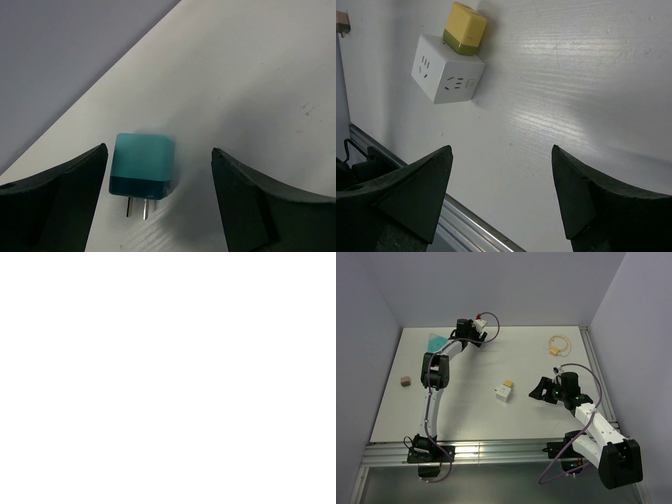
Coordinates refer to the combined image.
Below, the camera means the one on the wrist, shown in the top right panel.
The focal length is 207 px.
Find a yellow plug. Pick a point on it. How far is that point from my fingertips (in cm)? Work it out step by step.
Where the fingertips would meet: pixel (501, 150), depth ≈ 14.9 cm
Yellow plug: pixel (465, 28), depth ≈ 22.2 cm
Forward = object depth - fingertip depth = 22.2 - 14.9 = 7.3 cm
Right of the fingertips ≈ -4.1 cm
Down from the fingertips ≈ -12.3 cm
Total distance = sqrt(forward^2 + right^2 + down^2) = sqrt(7.3^2 + (-4.1)^2 + (-12.3)^2) = 14.9 cm
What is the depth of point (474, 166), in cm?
30.6
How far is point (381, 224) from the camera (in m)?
0.07
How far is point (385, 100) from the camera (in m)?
0.48
